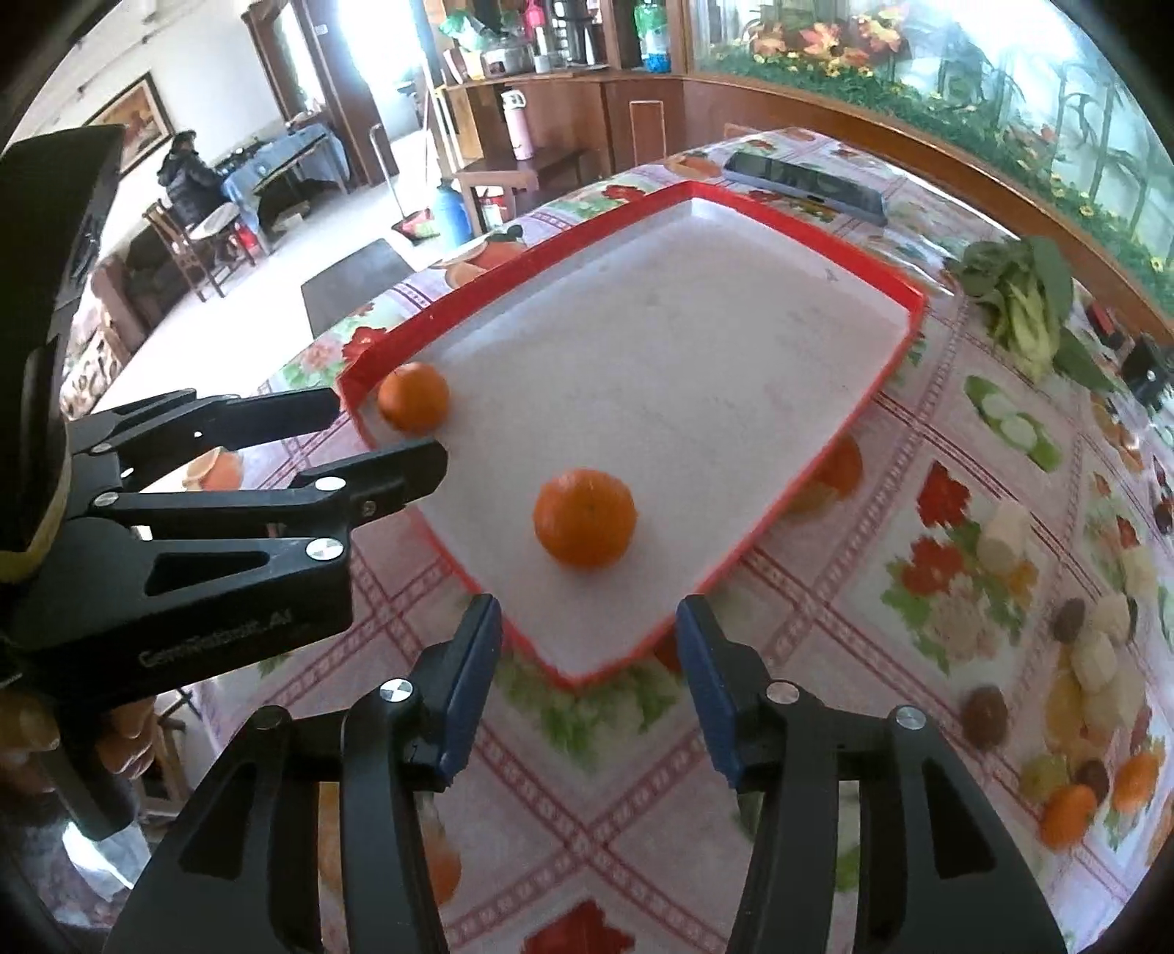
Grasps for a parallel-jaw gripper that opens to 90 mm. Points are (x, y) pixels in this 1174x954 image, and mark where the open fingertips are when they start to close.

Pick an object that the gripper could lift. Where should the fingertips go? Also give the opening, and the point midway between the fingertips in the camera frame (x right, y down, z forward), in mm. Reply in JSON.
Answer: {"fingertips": [[516, 552], [662, 515]], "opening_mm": 58, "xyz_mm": [2, 17, 171]}

